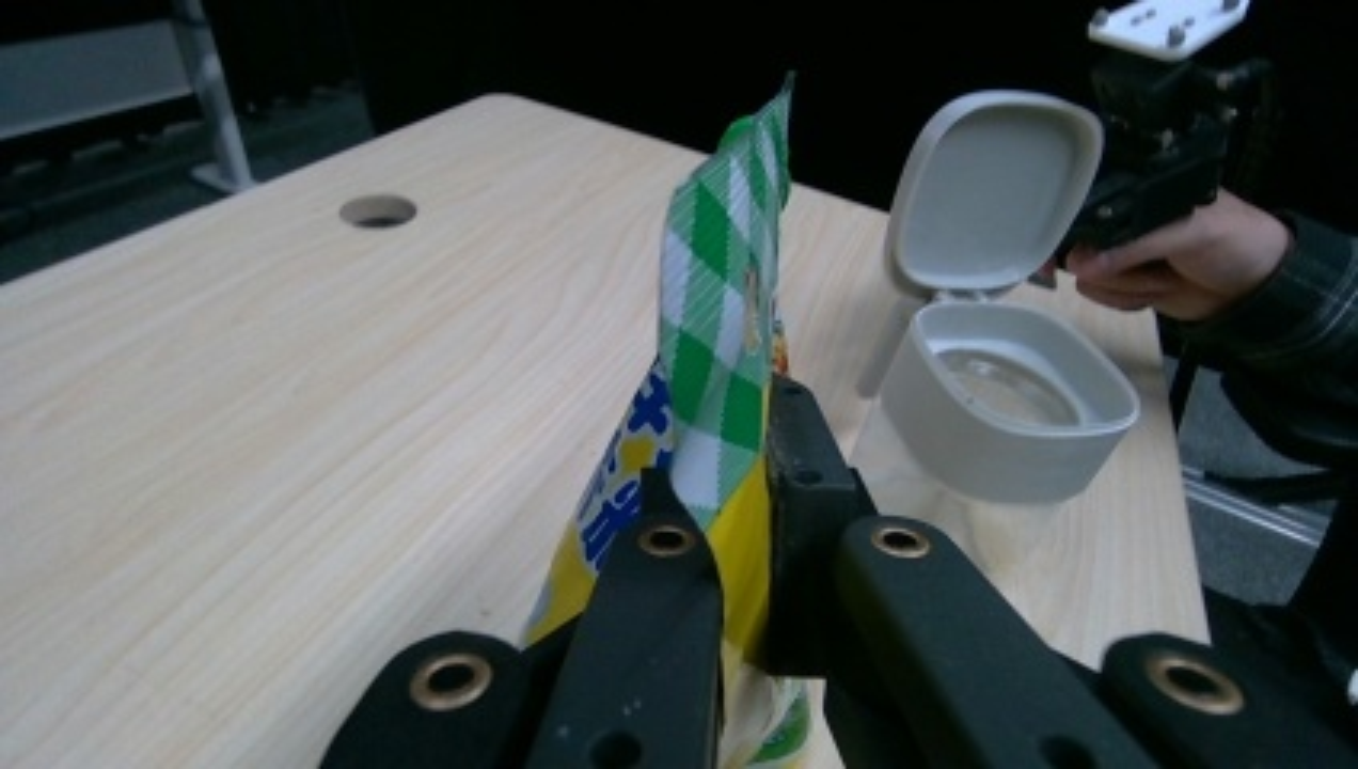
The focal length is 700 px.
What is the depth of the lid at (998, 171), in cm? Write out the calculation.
Real size ≈ 7.6 cm
Opposite edges: (954, 290), (1027, 95)
Apparent size = √((1027 − 954)² + (290 − 95)²) = 208 px
Depth = focal length × real size ÷ apparent size = 700 × 7.6 ÷ 208 = 25.6 cm
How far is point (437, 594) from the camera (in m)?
0.27
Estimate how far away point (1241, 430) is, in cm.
153.4
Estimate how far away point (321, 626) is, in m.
0.25
